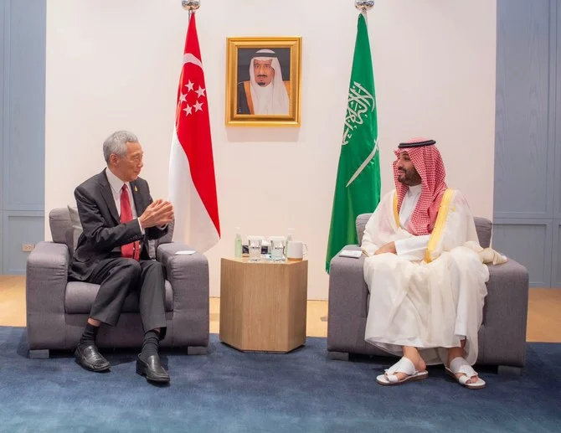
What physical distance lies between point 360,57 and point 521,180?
7.38 ft

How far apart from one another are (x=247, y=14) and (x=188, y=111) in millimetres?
1029

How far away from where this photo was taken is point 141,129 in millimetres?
4895

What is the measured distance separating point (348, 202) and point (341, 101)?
915 mm

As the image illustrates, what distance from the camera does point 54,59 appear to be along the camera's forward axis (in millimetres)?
4836

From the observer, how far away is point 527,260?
19.2ft

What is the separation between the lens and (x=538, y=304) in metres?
5.02

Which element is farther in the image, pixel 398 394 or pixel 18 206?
pixel 18 206

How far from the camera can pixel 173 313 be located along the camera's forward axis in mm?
3244

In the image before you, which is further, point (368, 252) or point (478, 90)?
point (478, 90)

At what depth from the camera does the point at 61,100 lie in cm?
486

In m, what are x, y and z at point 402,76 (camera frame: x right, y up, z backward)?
(0.92, 1.06, -4.83)

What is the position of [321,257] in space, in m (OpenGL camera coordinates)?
(0.32, -0.32, -4.91)

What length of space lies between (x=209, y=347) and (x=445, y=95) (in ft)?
8.74

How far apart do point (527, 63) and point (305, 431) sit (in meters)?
4.66

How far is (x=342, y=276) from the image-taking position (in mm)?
3184

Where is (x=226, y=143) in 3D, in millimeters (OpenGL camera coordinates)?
(-414, 558, -4887)

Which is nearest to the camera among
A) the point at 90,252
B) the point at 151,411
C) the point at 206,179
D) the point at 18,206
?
the point at 151,411

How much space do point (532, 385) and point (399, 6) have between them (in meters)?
3.04

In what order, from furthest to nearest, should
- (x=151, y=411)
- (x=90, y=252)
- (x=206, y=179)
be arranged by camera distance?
(x=206, y=179), (x=90, y=252), (x=151, y=411)

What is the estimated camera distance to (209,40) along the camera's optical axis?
4.85 metres

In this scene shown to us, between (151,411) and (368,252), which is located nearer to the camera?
(151,411)

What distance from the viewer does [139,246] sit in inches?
134
